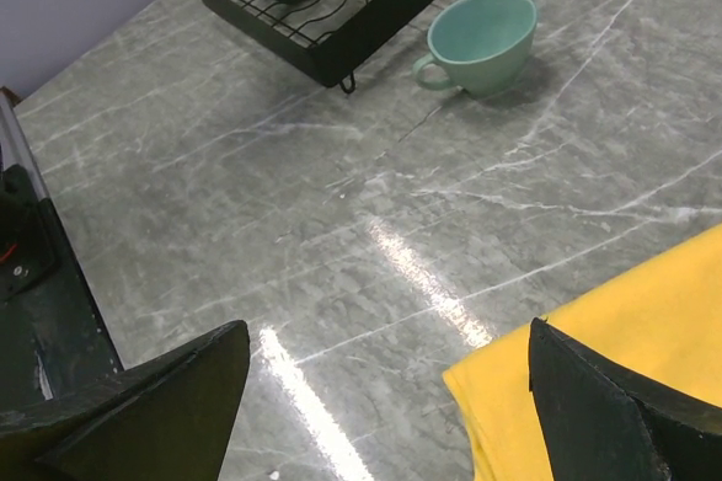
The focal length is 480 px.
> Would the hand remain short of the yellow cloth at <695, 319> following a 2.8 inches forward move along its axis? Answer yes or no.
yes
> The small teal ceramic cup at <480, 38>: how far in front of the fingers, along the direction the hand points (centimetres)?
38.0
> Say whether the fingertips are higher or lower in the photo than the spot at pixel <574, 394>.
higher
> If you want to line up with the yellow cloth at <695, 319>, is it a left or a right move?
right
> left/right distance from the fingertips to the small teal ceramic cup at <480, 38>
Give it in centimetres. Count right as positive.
+7.5
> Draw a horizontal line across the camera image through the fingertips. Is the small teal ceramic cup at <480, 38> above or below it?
above
